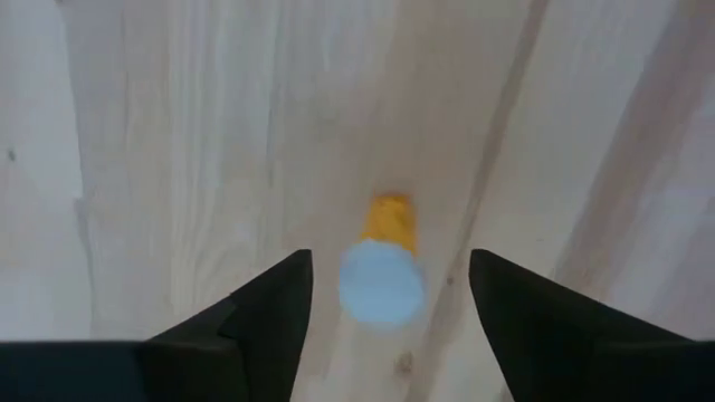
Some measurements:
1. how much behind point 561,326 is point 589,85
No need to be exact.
About 71 millimeters further away.
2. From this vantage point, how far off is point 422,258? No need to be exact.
170 millimeters.
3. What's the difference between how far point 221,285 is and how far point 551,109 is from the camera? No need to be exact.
Around 49 millimeters, I think.
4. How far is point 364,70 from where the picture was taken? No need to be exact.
144 millimeters, roughly.
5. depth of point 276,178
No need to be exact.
Depth: 164 millimeters.
